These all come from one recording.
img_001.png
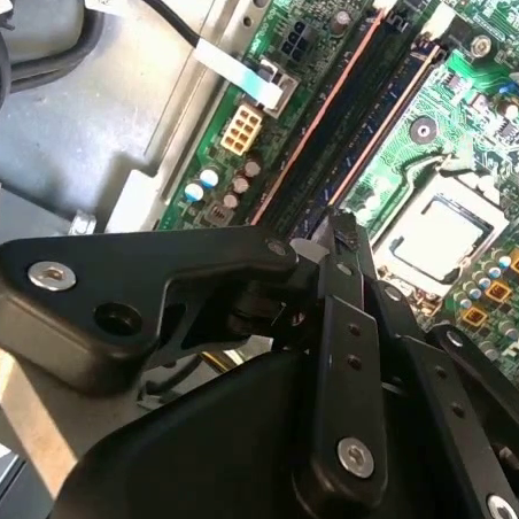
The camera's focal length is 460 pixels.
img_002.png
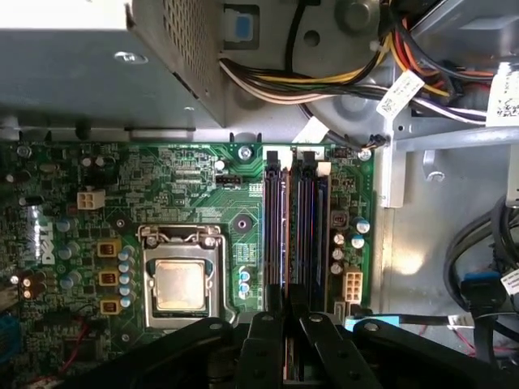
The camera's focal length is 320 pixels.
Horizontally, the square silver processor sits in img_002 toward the left.
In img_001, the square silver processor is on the right.
